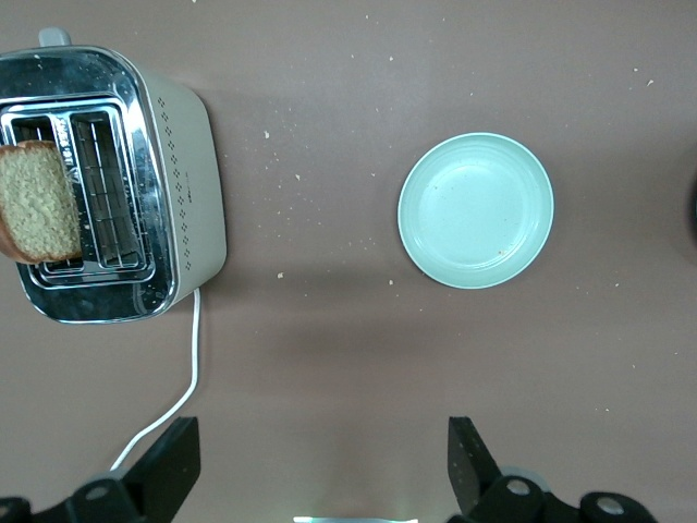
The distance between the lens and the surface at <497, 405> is 0.620 m.
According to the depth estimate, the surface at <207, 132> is 0.510 m from the camera.
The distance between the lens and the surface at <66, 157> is 0.370 m.
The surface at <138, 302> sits 0.399 m from the camera.
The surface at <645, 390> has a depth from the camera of 0.613 m.
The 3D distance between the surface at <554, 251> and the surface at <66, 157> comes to 0.569 m.
